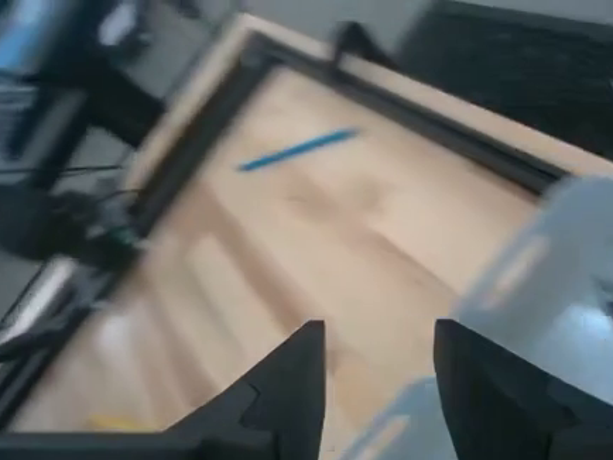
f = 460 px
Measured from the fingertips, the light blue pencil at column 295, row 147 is 17.5 in away.
